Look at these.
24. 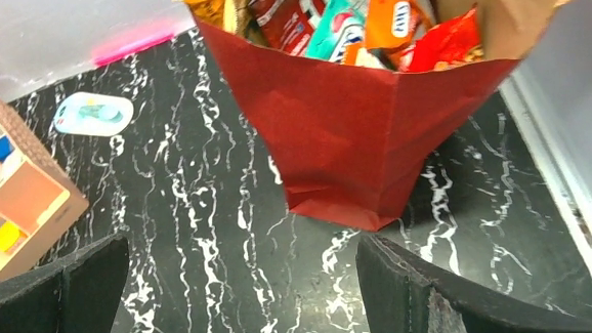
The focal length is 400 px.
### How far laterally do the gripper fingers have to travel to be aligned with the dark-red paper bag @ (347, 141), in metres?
Right 0.078 meters

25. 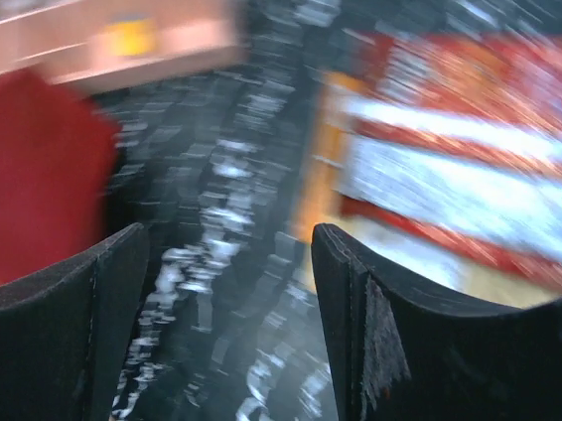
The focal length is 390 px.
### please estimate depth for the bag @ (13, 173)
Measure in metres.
0.297 meters

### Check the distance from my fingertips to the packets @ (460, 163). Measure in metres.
0.239 meters

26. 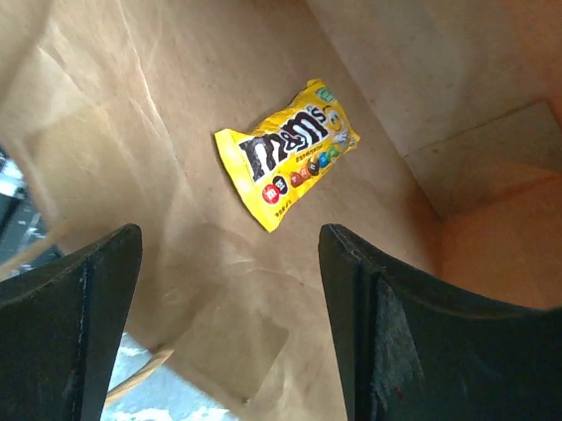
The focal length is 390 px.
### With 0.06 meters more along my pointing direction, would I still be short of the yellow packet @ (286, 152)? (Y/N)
Y

